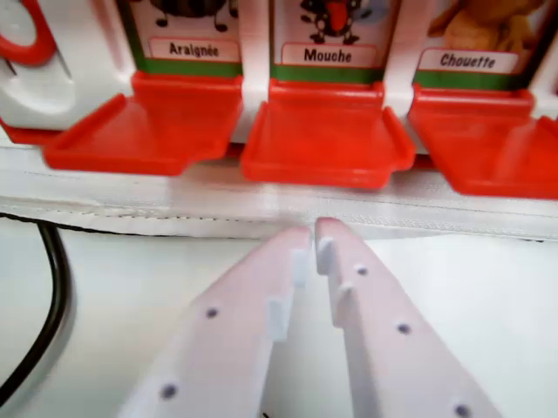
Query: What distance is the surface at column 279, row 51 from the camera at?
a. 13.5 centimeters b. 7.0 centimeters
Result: b
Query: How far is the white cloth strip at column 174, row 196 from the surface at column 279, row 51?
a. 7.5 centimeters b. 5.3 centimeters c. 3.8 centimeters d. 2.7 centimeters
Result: b
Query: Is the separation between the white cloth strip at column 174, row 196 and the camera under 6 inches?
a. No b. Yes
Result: b
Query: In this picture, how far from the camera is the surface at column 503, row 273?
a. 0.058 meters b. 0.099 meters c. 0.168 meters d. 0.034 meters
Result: b
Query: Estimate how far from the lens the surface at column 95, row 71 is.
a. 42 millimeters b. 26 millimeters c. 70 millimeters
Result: c
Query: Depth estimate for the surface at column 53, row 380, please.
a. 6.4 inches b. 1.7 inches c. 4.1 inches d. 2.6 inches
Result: c
